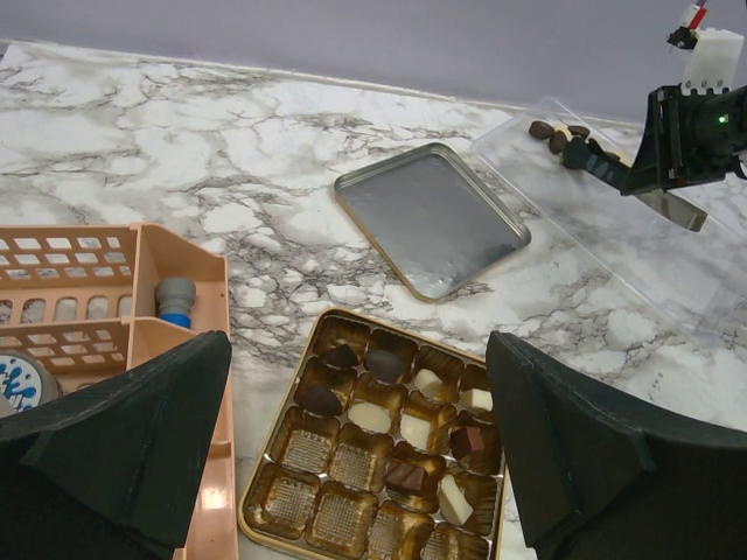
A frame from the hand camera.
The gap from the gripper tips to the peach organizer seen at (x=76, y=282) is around 351mm.
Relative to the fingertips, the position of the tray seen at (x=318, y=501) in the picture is lower.
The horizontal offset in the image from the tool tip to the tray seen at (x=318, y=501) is 38mm to the left.
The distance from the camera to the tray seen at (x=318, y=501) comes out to 344mm.
